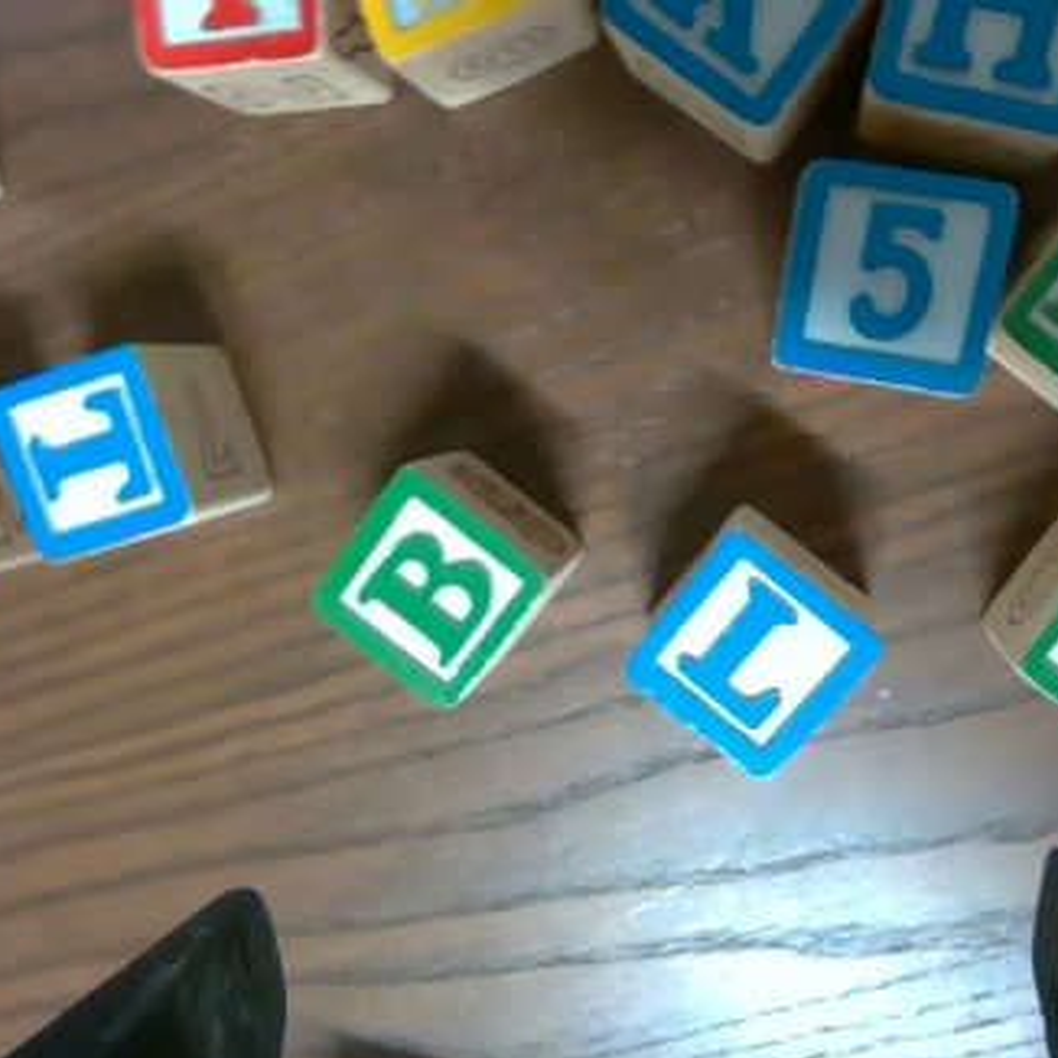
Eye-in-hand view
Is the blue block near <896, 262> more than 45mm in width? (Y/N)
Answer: N.
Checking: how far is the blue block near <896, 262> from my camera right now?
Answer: 150mm.
